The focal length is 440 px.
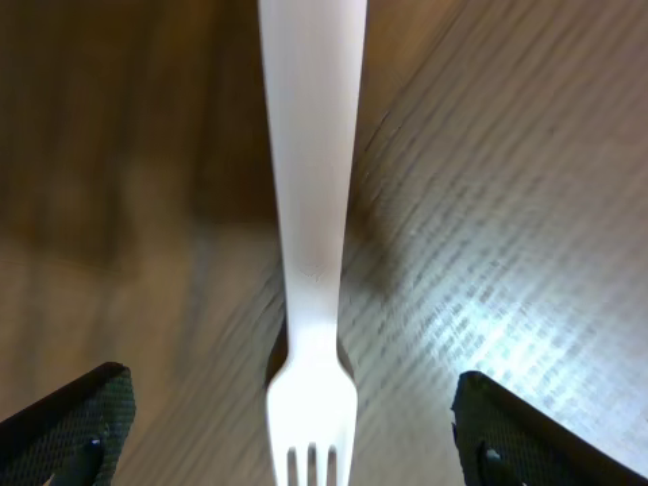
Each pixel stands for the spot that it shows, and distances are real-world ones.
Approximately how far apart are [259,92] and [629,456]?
15.0 cm

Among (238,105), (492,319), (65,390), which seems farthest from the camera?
(492,319)

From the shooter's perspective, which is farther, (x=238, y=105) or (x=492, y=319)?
(x=492, y=319)

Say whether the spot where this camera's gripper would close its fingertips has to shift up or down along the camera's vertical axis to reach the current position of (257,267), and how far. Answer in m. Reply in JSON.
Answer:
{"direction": "up", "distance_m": 0.028}

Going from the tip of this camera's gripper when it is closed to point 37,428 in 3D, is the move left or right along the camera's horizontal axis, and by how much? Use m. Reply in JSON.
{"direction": "left", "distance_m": 0.037}

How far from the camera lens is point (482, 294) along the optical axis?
0.118 m

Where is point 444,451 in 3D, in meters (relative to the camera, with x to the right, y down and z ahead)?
(0.036, 0.063, 0.136)

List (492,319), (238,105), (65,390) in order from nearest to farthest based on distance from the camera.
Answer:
1. (65,390)
2. (238,105)
3. (492,319)

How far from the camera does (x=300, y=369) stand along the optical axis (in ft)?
0.380

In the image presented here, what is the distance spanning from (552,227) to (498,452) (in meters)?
0.058

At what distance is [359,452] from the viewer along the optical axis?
135 mm

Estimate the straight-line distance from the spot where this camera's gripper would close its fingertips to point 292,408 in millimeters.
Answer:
29

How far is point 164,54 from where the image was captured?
0.094 metres

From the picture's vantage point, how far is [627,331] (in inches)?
4.85

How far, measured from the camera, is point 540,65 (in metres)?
0.099

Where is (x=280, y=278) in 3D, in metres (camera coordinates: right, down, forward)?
(-0.012, 0.009, 0.114)

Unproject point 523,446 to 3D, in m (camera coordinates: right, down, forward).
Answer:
(0.031, 0.032, 0.071)

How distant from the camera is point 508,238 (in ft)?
0.370

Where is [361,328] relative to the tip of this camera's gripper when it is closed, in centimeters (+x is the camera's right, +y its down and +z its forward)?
(1.7, -1.1, 2.5)

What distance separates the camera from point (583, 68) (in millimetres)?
100

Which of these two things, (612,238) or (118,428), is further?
(612,238)

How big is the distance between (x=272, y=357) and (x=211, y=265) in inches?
1.24

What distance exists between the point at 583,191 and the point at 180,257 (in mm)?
101

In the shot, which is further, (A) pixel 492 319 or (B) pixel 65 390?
(A) pixel 492 319

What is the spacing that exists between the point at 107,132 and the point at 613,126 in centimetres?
11.7

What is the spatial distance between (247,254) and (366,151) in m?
0.039

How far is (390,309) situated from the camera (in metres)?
0.118
